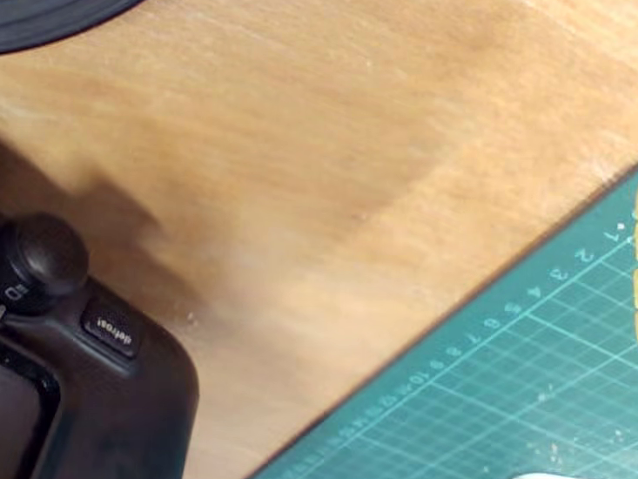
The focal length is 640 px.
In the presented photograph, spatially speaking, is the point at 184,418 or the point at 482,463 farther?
the point at 482,463

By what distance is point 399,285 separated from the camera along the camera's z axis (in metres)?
0.307

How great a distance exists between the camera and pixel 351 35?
225 millimetres

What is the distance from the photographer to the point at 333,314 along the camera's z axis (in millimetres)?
324

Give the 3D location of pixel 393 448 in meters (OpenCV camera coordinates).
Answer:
(0.047, 0.130, 0.404)

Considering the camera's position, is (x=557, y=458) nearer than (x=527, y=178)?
No

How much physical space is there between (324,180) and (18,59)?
0.403 feet

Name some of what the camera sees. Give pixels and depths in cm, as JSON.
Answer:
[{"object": "round dial", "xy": [28, 263], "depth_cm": 21.5}]

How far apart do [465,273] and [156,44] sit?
0.164 meters

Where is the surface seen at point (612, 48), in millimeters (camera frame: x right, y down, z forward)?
(96, -62, 226)

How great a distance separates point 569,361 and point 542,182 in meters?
0.113

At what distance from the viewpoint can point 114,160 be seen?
0.266 meters

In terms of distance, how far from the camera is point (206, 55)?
0.764ft

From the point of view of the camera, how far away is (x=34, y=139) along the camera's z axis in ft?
0.857

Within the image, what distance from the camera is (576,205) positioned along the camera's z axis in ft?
0.887

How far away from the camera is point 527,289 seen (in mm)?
299

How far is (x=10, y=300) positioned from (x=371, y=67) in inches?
5.81
